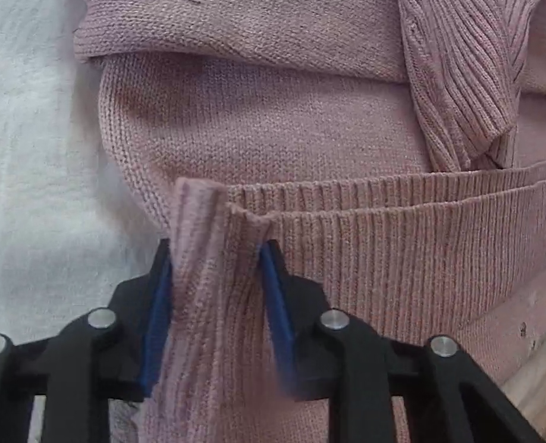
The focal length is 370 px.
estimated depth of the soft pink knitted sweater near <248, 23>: 13.6 centimeters
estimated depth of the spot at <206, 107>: 13.9 centimeters
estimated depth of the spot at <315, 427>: 14.9 centimeters
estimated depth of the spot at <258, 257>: 12.0 centimeters
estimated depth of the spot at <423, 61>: 16.9 centimeters
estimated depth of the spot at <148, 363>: 7.2 centimeters
